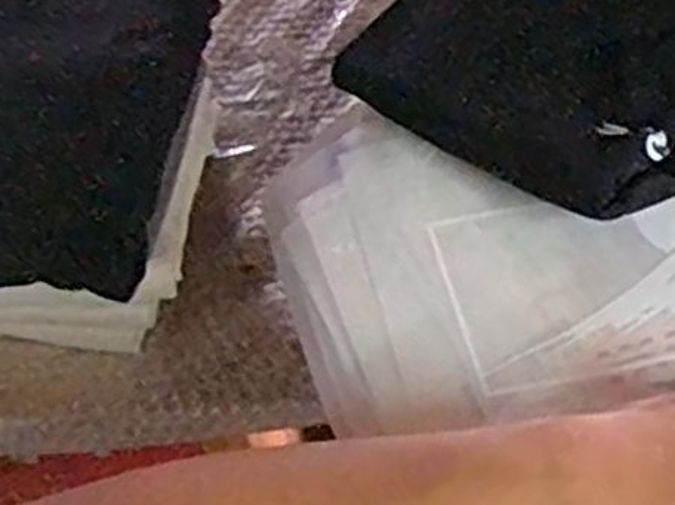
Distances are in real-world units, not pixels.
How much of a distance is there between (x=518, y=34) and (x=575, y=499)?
0.290 meters

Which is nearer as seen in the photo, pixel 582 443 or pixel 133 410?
pixel 582 443

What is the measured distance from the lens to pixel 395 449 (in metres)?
0.420

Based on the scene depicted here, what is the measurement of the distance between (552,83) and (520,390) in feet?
0.597

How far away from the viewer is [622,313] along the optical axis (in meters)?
0.511

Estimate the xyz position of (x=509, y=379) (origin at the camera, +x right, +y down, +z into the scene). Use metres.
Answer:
(0.082, 0.060, 0.493)

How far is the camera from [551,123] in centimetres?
56.1

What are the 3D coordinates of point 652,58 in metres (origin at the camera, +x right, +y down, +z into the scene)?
(0.180, -0.111, 0.576)

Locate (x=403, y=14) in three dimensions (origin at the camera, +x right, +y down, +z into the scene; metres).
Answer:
(0.040, -0.144, 0.610)

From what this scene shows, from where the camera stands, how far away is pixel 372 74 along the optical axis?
1.957 feet

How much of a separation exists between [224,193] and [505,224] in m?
0.235

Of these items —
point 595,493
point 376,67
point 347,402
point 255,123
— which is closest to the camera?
point 595,493

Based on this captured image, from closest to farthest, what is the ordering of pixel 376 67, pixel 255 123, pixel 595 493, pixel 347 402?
1. pixel 595 493
2. pixel 347 402
3. pixel 376 67
4. pixel 255 123

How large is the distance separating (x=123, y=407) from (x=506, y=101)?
290 mm

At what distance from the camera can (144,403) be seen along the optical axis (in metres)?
0.624

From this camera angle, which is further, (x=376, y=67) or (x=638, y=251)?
(x=376, y=67)

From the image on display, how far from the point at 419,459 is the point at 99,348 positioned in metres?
0.290

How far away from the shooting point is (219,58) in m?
0.795

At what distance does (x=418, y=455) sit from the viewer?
1.357ft

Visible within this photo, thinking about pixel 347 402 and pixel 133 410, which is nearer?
pixel 347 402

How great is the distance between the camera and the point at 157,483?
43.0 cm

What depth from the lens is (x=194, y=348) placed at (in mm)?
635

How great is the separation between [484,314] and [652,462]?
0.450 ft
